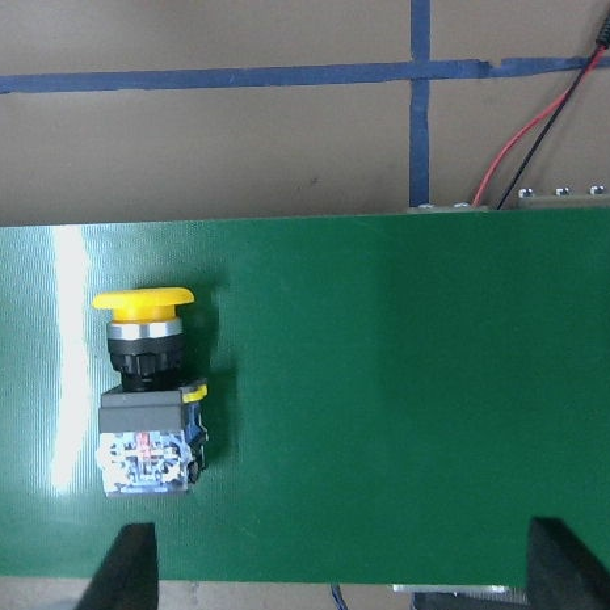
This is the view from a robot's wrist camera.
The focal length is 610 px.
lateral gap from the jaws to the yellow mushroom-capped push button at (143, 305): Left 71 mm
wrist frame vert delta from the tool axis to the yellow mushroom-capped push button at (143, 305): Up 52 mm
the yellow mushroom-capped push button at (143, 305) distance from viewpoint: 241 mm
